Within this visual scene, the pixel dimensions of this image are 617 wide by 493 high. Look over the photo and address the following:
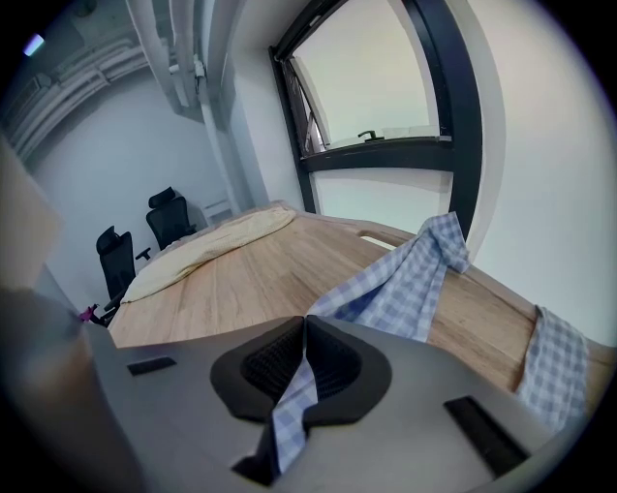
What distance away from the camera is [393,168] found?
491mm

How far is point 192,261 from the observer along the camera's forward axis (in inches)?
12.60

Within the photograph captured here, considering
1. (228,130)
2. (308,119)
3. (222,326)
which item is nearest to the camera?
(222,326)

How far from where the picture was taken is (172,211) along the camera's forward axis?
1211 millimetres

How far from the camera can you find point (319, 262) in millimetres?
252

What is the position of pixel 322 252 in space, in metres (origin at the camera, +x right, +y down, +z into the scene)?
(0.026, 0.011, 0.278)

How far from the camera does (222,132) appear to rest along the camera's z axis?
1116mm

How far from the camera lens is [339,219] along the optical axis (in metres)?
0.393

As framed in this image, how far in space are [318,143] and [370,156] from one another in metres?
0.549

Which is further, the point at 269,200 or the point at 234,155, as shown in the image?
the point at 234,155

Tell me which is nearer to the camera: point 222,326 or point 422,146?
point 222,326

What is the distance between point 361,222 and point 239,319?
12.95 inches

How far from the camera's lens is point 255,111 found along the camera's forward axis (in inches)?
26.26

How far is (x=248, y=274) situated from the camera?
263 millimetres

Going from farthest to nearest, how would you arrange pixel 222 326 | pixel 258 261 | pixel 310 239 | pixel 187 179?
1. pixel 187 179
2. pixel 310 239
3. pixel 258 261
4. pixel 222 326

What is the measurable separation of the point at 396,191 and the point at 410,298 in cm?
54.5

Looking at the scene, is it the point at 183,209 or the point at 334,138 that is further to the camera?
the point at 183,209

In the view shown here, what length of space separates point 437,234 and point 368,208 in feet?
1.799

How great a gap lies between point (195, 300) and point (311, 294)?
220mm

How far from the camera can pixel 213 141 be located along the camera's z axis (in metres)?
1.033

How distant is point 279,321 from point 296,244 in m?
0.232

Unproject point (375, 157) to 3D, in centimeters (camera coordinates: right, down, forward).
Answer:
(27.2, -35.9, 50.8)

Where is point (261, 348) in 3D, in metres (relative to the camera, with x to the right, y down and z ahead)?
(-0.024, 0.051, 0.063)
